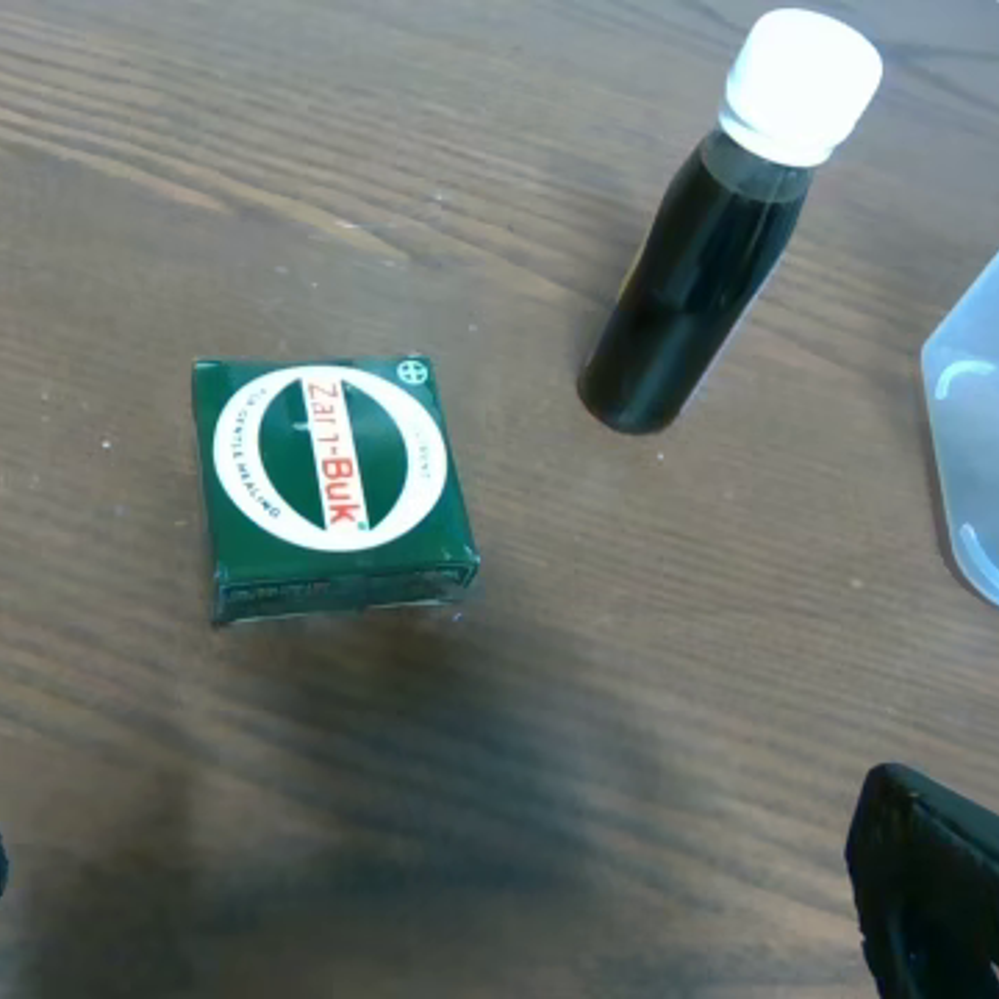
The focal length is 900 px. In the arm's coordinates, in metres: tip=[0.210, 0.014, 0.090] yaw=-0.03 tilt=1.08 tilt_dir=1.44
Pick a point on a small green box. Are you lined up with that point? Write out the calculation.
Small green box: at (337, 523)
Spot straight below the gripper: (302, 966)
Error right in the picture ≈ -0.001 m
Error up in the picture ≈ 0.088 m
Picture right, in the arm's axes = (cos(yaw), sin(yaw)) = (cos(-0.03), sin(-0.03)) = (1.000, -0.030)
Picture up, in the arm's axes = (-sin(yaw), cos(yaw)) = (0.030, 1.000)
Move = error right × picture right + error up × picture up = -0.001 × (1.000, -0.030) + 0.088 × (0.030, 1.000) = (0.002, 0.088) m
New position = tip + move = (0.210, 0.014) + (0.002, 0.088) = (0.212, 0.102) m
Length of the move = √(0.002² + 0.088²) = 0.088 m
Lined up (within 0.02 m)? 0.088 ≥ 0.02, so no
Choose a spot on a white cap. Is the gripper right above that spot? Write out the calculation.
White cap: at (806, 70)
Spot straight below the gripper: (302, 966)
Error right in the picture ≈ 0.087 m
Error up in the picture ≈ 0.161 m
Picture right, in the arm's axes = (cos(yaw), sin(yaw)) = (cos(-0.03), sin(-0.03)) = (1.000, -0.030)
Picture up, in the arm's axes = (-sin(yaw), cos(yaw)) = (0.030, 1.000)
Move = error right × picture right + error up × picture up = 0.087 × (1.000, -0.030) + 0.161 × (0.030, 1.000) = (0.092, 0.158) m
New position = tip + move = (0.210, 0.014) + (0.092, 0.158) = (0.302, 0.172) m
Length of the move = √(0.092² + 0.158²) = 0.183 m
Lined up (within 0.02 m)? 0.183 ≥ 0.02, so no
